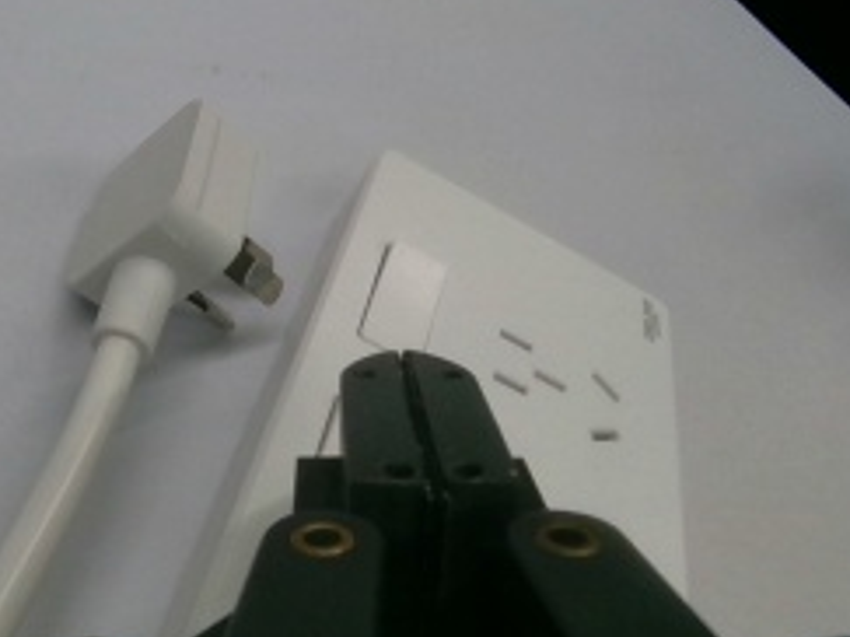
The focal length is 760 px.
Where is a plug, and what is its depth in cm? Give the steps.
Position in the image: (166, 229)
Edges: (75, 287), (250, 193)
Size in the image = √((250 - 75)² + (287 - 193)²) = 199 px
Real size ≈ 3.7 cm
Depth = focal length × real size / size in the image = 760 × 3.7 / 199 = 14.1 cm
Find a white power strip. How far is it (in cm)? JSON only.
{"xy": [452, 285], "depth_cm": 16.2}
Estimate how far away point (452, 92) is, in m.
0.261
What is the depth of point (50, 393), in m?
0.138
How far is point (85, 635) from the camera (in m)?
0.119
